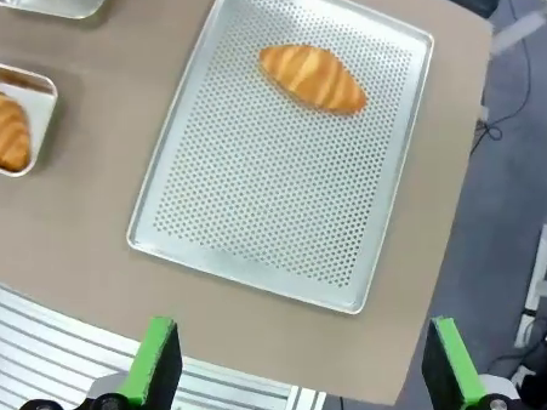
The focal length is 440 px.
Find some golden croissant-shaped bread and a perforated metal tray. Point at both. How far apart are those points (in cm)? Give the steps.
Golden croissant-shaped bread: at (309, 72), depth ≈ 51.3 cm
Perforated metal tray: at (267, 193), depth ≈ 54.4 cm
Offset across the image ≈ 15.5 cm
Depth offset = 54.4 − 51.3 = 3.1 cm
Distance = √(offset across the image² + depth offset²) = √(15.5² + 3.1²) = 15.8 cm
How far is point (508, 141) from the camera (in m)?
1.609
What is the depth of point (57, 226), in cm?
49.9
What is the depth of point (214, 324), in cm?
52.4
